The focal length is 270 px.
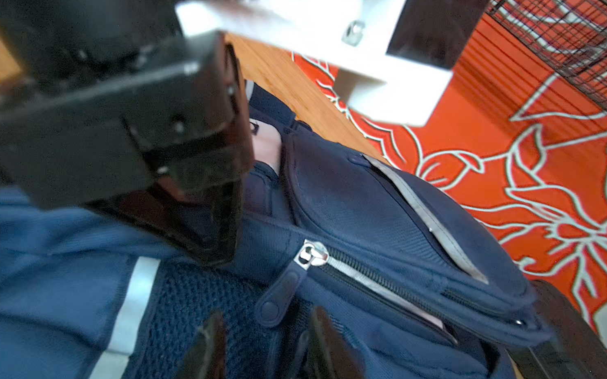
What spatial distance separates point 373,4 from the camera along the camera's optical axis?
8.1cm

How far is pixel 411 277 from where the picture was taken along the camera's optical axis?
0.154m

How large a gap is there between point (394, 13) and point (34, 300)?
168 mm

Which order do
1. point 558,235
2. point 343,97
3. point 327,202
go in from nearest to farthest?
point 343,97 → point 327,202 → point 558,235

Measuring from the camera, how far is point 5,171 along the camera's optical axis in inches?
1.92

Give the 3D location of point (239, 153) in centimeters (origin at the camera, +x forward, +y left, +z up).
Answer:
(6.7, 1.6, 0.9)

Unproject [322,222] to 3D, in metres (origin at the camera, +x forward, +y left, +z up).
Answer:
(0.156, -0.009, -0.016)

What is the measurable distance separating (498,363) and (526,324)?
30 millimetres

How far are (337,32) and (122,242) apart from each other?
0.127 m

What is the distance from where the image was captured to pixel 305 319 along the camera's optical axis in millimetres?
139

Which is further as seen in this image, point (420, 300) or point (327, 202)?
point (327, 202)

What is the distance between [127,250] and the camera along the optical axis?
126 millimetres

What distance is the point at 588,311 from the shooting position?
0.563 m

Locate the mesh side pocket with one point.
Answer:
(197, 291)

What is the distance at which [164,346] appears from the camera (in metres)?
0.107

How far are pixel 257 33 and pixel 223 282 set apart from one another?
0.362 ft

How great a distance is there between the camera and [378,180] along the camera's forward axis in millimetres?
242

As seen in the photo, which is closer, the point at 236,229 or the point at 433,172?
the point at 236,229
